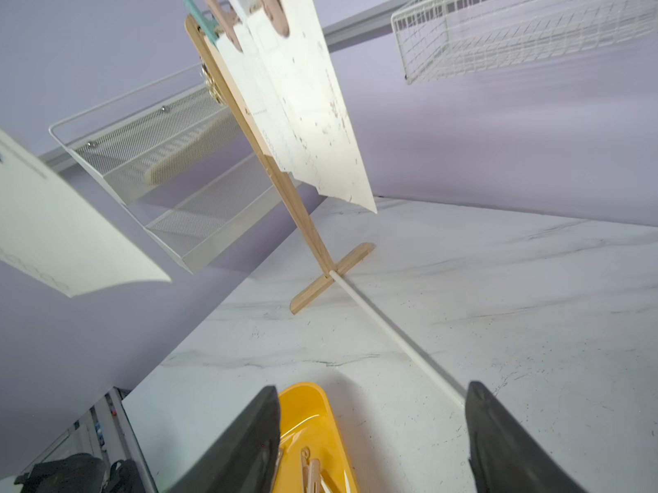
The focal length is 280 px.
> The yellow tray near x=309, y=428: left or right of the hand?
left
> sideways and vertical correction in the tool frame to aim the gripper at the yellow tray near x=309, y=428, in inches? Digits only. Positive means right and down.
[-3.5, 12.6]
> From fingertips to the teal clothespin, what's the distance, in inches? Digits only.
14.4
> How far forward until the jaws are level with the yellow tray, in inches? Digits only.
7.2
